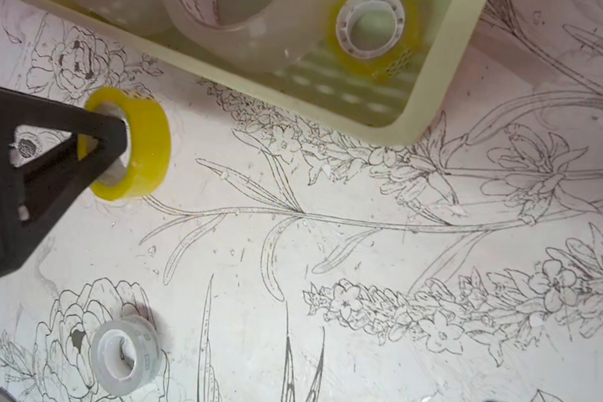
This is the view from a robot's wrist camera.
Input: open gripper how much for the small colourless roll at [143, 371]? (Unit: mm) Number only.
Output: 50
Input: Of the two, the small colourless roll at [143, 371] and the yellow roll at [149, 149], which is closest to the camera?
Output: yellow roll
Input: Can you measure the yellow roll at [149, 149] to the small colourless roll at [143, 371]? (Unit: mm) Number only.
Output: 155
